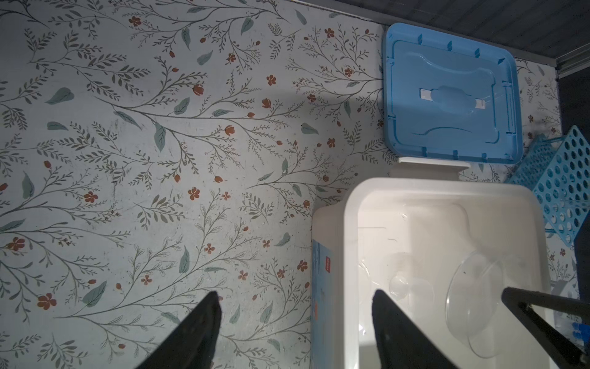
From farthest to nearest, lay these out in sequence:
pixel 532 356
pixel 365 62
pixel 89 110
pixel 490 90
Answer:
pixel 490 90 → pixel 365 62 → pixel 89 110 → pixel 532 356

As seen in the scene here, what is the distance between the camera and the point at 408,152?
1.303 ft

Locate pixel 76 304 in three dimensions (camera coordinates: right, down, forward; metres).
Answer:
(-0.280, 0.143, 0.264)

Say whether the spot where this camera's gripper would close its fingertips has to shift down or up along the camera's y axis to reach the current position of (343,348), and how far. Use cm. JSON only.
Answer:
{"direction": "down", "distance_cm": 7.2}

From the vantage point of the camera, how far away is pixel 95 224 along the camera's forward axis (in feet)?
0.91

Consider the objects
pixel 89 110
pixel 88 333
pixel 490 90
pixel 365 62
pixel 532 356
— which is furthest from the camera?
pixel 490 90

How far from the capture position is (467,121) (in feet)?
1.42

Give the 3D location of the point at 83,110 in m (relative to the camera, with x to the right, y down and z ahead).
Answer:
(-0.293, -0.096, 0.285)

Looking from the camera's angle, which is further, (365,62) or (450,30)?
(450,30)

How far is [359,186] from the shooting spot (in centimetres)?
18.0

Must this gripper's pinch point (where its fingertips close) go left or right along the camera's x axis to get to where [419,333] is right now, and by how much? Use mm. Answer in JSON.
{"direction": "right", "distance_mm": 42}

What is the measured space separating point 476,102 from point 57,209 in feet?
2.44

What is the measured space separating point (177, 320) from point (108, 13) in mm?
426

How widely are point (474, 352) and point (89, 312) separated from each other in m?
0.50

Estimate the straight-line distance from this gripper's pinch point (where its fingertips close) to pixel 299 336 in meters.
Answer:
0.29

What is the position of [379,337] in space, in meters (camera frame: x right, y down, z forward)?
(0.035, 0.060, 0.087)

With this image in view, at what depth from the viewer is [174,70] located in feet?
1.04

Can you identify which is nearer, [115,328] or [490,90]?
[115,328]

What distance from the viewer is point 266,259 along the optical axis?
32.3cm

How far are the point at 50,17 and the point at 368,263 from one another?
0.58 metres

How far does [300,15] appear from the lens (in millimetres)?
374

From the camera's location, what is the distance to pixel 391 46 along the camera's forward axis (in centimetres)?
40.9

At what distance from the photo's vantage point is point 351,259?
172 mm

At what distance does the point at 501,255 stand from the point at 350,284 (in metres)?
0.22

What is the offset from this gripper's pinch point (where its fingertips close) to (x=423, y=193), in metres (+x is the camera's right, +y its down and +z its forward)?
(0.122, -0.043, 0.102)

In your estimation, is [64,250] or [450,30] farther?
[450,30]

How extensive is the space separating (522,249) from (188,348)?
1.099 feet
